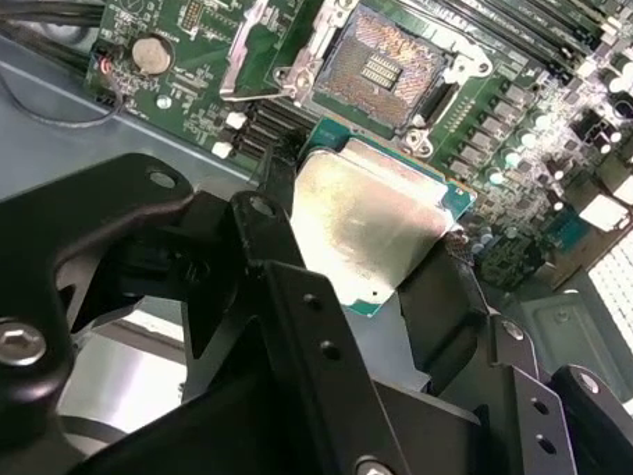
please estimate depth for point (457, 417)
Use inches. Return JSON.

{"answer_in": 3.6}

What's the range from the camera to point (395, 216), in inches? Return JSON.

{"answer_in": 5.8}

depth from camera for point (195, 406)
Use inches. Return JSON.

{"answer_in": 2.8}

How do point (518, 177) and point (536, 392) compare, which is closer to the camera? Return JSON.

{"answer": "point (536, 392)"}

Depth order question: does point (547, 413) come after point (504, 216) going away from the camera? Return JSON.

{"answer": false}

